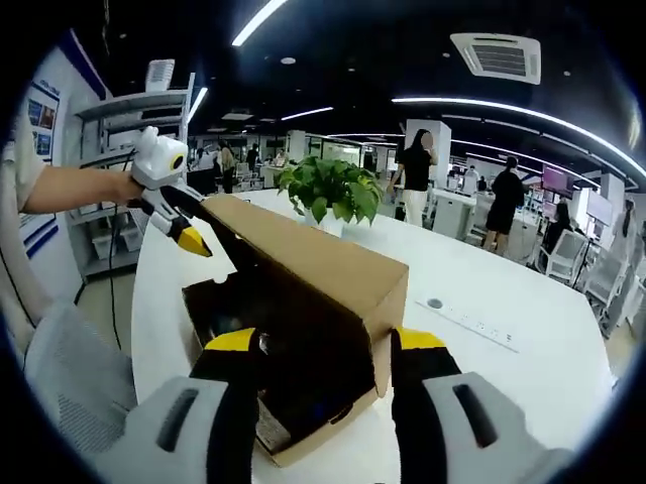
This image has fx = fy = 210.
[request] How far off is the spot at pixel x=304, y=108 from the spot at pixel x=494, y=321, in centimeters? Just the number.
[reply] 603.8
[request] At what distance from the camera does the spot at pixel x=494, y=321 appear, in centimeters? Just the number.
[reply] 35.1
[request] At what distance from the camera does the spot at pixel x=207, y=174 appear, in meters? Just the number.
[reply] 2.430
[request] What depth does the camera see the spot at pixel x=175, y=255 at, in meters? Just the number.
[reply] 0.567
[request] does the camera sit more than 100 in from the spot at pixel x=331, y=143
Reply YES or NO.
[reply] YES
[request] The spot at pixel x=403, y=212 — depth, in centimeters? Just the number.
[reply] 343.2
